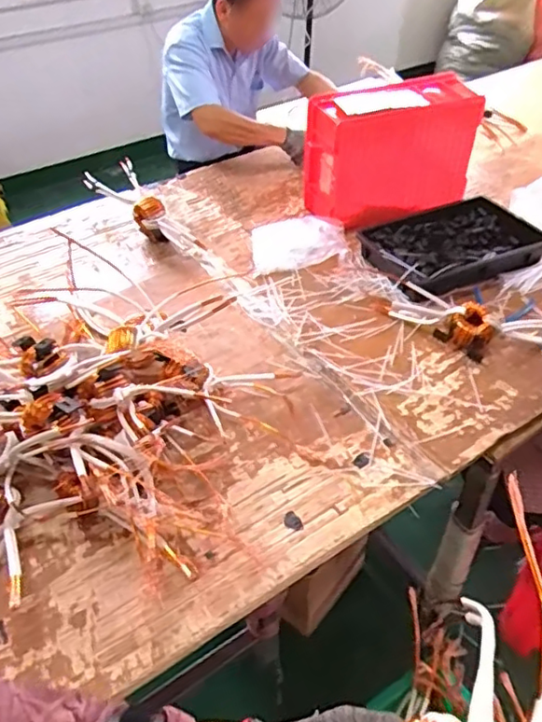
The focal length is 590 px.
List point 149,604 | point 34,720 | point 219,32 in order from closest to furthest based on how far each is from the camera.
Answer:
point 34,720 → point 149,604 → point 219,32

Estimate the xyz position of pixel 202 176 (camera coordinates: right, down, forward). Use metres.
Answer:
(-0.203, -0.550, 1.735)

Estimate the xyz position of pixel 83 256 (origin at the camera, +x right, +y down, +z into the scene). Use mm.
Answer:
(-454, -252, 1410)

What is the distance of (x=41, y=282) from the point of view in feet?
4.533

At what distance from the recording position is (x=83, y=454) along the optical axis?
2.713 ft

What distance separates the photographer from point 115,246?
1448 millimetres

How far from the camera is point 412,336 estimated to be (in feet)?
3.857

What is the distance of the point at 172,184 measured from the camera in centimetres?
165.7

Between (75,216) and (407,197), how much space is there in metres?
0.855

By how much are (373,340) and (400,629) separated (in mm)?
710

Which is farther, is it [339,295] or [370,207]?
[370,207]

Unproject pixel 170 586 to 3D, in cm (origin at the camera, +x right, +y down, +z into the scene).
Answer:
(-13.7, 30.4, 81.3)

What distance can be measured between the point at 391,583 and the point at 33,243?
1.219 m

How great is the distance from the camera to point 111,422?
938mm

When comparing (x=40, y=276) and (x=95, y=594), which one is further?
(x=40, y=276)

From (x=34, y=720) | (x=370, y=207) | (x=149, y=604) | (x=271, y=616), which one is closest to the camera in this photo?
(x=34, y=720)

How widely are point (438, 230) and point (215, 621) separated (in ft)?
3.307

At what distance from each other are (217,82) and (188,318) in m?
0.965

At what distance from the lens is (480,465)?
1049 mm

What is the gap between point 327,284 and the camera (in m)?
1.300

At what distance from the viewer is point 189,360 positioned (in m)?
1.022

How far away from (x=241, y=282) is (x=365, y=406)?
1.417 feet

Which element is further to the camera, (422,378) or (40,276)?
(40,276)
